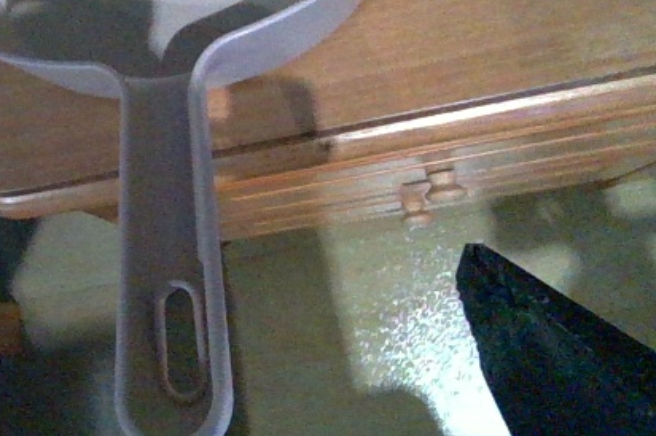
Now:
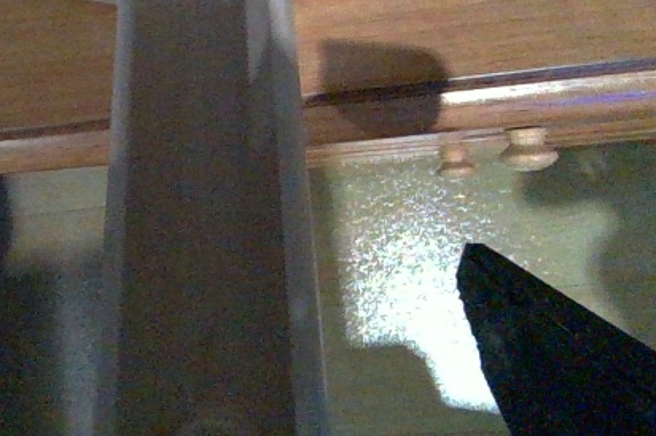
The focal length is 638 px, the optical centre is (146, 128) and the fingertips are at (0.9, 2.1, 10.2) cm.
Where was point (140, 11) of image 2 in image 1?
[126, 105]
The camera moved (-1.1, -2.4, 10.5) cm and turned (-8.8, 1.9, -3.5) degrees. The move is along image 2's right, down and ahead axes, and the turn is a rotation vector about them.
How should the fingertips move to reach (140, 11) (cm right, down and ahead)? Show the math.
Same point in image 1: (126, 105)
Lens distortion: small, but the parallax is too slight for a reliable depth
Depth ~ 11.9 cm
Right of the camera = (x - centre x) * depth / focal length = (140 - 146) * 11.9 / 638 = -0.1 cm
Down from the camera = (y - centre y) * depth / focal length = (11 - 128) * 11.9 / 638 = -2.2 cm
From the fingertips = (right, down, depth) - fingertips = (-0.1, -2.2, 11.9) - (0.9, 2.1, 10.2) = (-1.0, -4.3, 1.7) cm
Between the fingers? no
